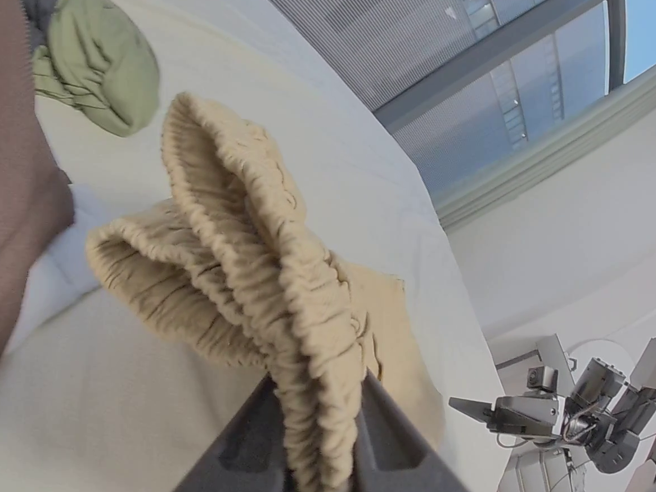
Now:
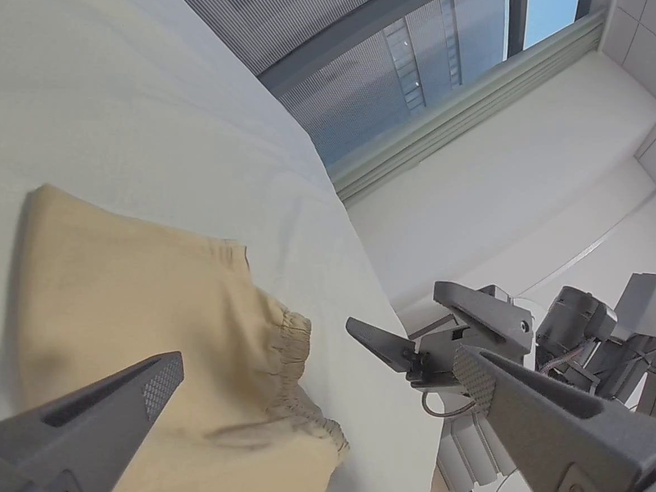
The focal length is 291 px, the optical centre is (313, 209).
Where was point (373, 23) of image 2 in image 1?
[481, 65]
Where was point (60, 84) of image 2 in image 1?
[297, 169]
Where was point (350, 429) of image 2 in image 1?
[454, 418]
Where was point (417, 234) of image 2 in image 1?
[513, 265]
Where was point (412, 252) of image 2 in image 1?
[506, 283]
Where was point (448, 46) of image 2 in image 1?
[551, 82]
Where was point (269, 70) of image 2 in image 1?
[384, 107]
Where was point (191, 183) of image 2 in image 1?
[367, 233]
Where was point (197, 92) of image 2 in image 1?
[353, 151]
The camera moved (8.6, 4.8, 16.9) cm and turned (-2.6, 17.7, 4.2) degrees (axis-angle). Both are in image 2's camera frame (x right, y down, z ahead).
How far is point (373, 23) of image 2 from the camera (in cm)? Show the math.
Same point in image 1: (481, 65)
Lens distortion: too large to triangulate
Depth by eye ≈ 116.7 cm
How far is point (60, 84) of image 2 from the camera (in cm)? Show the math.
Same point in image 1: (297, 169)
Lens distortion: too large to triangulate
Depth by eye ≈ 20.2 cm
